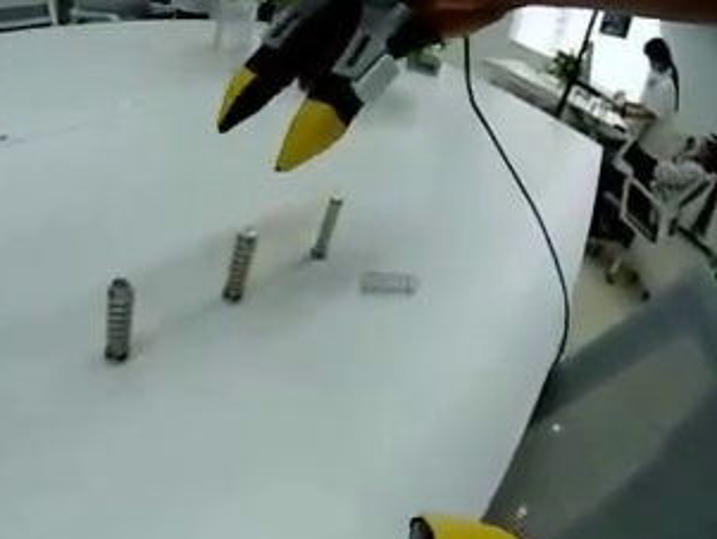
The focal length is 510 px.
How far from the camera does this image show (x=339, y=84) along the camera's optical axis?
0.957ft

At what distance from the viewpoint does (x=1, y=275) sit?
0.954ft

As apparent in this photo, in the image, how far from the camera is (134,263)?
0.35 m

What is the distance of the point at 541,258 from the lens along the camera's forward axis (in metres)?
0.63

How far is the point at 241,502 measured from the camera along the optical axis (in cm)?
23.5

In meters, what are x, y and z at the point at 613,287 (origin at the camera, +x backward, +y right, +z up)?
(-2.828, 1.604, -0.088)

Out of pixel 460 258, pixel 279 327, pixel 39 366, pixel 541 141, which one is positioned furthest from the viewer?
pixel 541 141

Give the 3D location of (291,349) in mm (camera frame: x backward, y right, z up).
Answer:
(-339, -45, -54)

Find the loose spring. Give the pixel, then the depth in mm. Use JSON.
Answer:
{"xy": [391, 285], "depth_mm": 444}

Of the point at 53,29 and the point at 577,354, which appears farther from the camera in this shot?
the point at 53,29

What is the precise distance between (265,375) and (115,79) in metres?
0.62

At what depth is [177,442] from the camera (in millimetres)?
248

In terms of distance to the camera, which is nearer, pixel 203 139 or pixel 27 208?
pixel 27 208

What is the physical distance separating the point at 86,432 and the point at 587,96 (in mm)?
3561

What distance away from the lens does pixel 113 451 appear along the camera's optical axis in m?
0.23

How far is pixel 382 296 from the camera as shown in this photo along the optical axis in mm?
430

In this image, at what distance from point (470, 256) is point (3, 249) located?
1.507 ft

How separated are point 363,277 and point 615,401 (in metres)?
0.25
